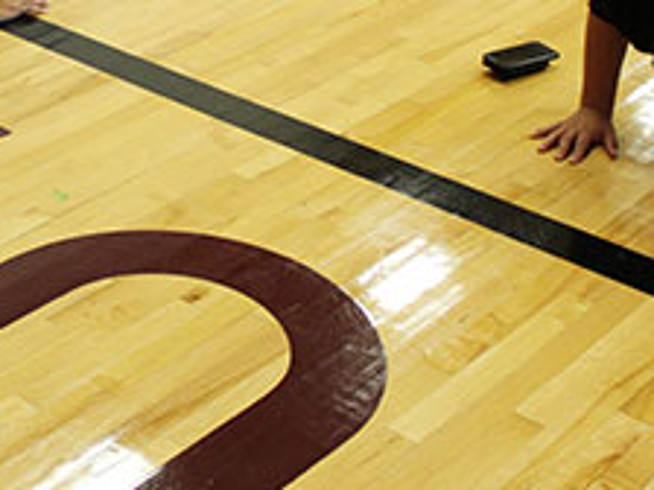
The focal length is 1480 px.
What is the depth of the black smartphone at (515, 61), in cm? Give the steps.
Edges: (485, 70), (557, 52)
Actual span across the line of sight ≈ 18.2 cm
Span in the image = √((557 − 485)² + (70 − 52)²) = 74 px
Depth = focal length × actual span / span in the image = 1480 × 18.2 / 74 = 364.0 cm
